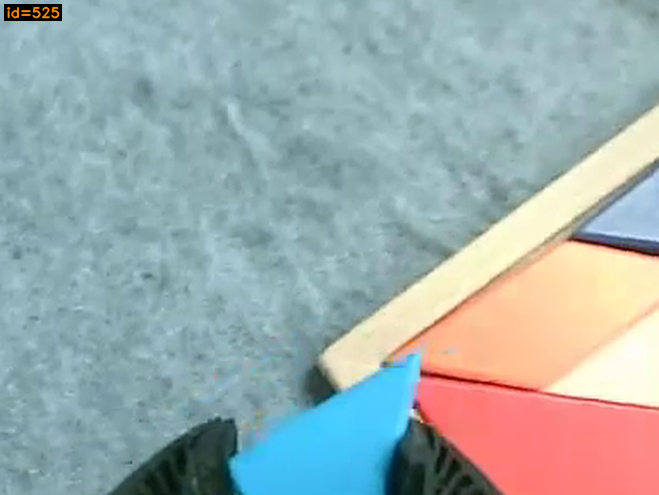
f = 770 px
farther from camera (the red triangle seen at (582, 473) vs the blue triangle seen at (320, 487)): the red triangle
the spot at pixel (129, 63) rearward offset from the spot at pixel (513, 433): 2.9 centimetres
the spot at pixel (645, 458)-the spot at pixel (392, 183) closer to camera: the spot at pixel (645, 458)
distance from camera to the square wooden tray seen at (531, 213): 17.8 centimetres
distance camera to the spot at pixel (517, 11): 20.0 centimetres
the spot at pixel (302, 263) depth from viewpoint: 18.0 centimetres
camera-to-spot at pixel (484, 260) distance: 17.5 centimetres
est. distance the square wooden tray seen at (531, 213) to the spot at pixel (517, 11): 5.7 centimetres
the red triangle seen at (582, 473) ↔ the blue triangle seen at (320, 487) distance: 7.2 centimetres
